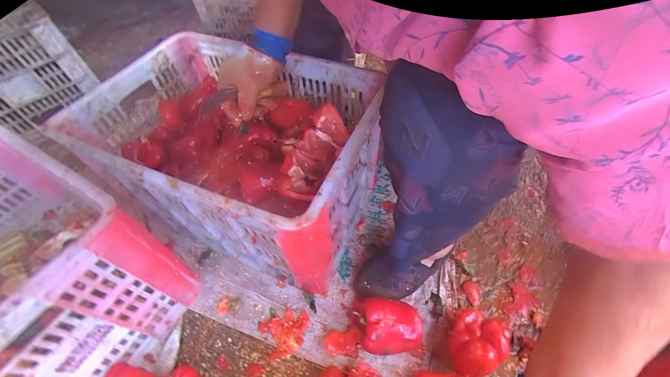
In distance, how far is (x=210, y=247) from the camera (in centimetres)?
68.2

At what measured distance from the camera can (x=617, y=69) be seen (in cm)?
12.2

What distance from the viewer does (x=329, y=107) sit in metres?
0.51

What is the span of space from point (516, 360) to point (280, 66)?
633 millimetres

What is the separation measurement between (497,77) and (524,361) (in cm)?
54.7

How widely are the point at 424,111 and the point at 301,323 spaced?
1.533 ft

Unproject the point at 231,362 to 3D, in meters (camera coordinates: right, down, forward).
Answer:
(-0.186, 0.314, 0.529)

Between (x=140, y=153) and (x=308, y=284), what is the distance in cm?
43.2

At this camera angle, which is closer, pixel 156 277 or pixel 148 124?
pixel 156 277

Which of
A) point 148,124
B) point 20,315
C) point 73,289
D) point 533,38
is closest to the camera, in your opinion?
point 533,38

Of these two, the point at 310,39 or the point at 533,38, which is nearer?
the point at 533,38

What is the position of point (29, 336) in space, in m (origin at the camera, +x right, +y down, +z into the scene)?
(-0.358, 0.174, 0.344)

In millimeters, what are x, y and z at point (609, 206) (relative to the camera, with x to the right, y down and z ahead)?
(192, 13, 206)

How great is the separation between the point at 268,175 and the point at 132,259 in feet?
0.78

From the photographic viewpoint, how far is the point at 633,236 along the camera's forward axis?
0.703 ft

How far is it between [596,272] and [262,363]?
0.51 meters

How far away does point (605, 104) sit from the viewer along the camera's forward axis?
0.449ft

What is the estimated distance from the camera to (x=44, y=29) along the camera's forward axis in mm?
844

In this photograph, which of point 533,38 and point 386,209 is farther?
point 386,209

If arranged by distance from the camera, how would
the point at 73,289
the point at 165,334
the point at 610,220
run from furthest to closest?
the point at 165,334 → the point at 73,289 → the point at 610,220

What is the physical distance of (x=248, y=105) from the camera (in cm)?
46.4

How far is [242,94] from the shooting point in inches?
18.03

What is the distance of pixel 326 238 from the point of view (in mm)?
467
